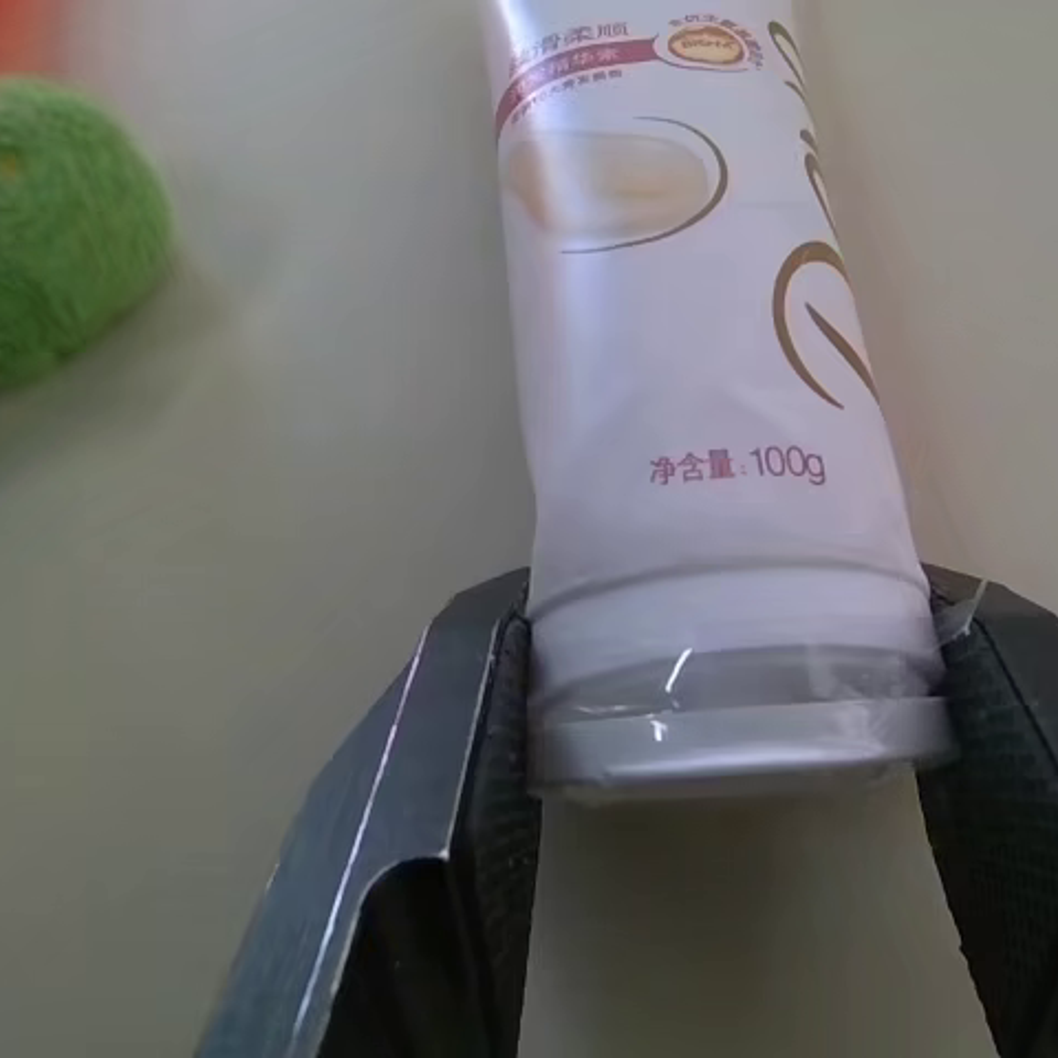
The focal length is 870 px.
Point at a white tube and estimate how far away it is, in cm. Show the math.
Location: (704, 375)
Opposite edges: (520, 401), (872, 381)
Size in pixels = √((872 - 520)² + (401 - 381)²) = 353 px
Actual size ≈ 3.9 cm
Depth = focal length × actual size / size in pixels = 870 × 3.9 / 353 = 9.6 cm
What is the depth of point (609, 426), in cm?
8.8
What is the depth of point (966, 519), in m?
0.108
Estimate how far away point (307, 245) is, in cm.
13.9
